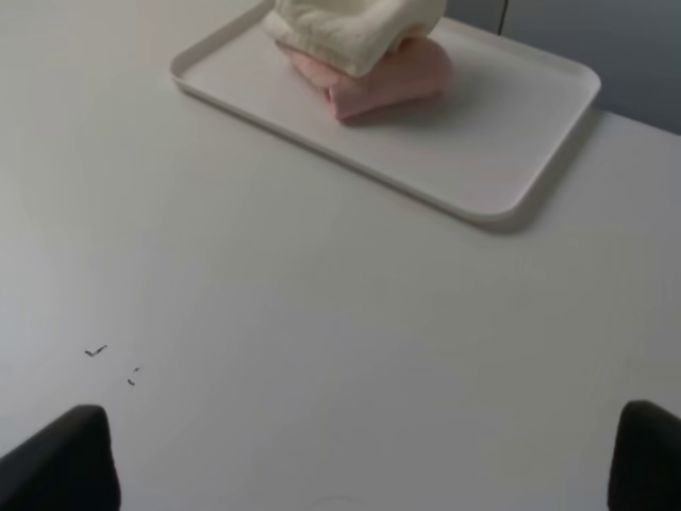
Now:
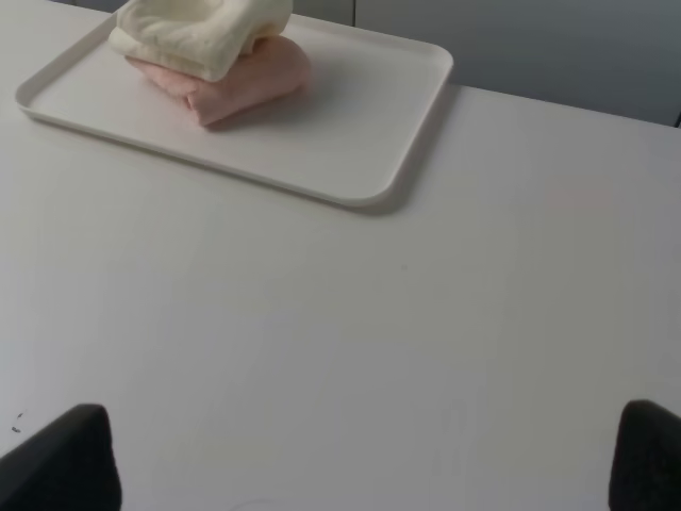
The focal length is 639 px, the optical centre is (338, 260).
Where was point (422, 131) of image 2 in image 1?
[560, 153]
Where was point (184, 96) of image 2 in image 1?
[326, 87]
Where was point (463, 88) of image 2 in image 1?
[607, 114]
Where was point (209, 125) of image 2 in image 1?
[344, 119]
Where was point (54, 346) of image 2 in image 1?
[175, 308]
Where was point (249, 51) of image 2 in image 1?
[395, 50]
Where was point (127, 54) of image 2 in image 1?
[277, 39]
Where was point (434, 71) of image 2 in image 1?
[579, 93]
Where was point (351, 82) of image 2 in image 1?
[492, 93]
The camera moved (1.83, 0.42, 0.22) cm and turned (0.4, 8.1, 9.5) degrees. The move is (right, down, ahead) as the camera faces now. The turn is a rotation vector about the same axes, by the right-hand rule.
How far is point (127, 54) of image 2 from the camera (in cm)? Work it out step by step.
In image 1: (277, 39)
Lens distortion: small
Without the rotation = (277, 39) rotated by (-0.4, -8.1, -9.5) degrees = (148, 59)
Disparity in x = 148 - 127 = 21 px
Pixels from centre = 148 - 338 = -190 px
Depth = (focal length * move right - pixels from centre * move ahead) / disparity = (639 * 1.83 - (-190) * 0.22) / 21 = (1169.37 - (-41.8)) / 21 = 1211.17 / 21 = 57.7 cm
